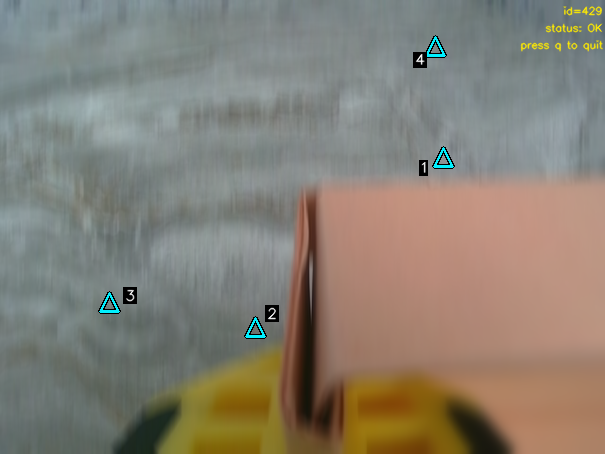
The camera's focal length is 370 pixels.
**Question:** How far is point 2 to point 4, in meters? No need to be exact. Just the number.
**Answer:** 0.37

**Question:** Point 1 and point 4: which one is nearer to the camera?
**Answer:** point 1

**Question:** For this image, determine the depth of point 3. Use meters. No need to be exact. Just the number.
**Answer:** 0.15

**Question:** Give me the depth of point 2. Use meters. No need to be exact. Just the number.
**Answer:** 0.15

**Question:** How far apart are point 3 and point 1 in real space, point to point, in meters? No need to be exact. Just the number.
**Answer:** 0.22

